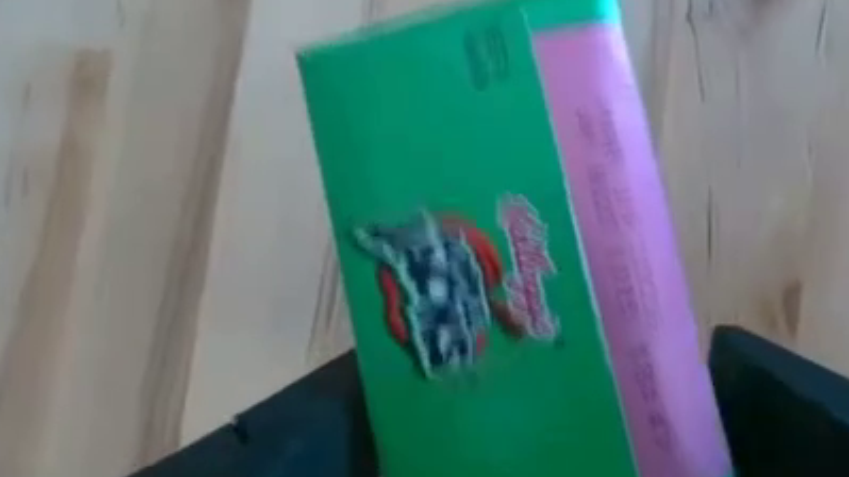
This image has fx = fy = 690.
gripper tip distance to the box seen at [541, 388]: 1.2 inches
